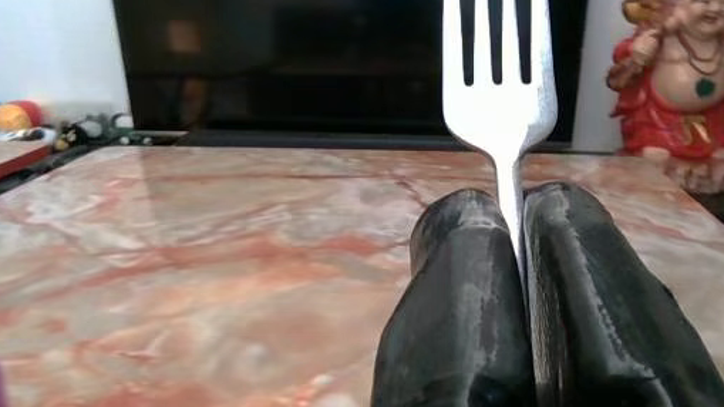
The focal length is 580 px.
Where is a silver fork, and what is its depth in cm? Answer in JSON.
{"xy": [502, 118], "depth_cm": 11.3}
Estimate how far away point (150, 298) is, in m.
0.466
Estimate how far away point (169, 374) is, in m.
0.376
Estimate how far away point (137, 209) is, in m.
0.653
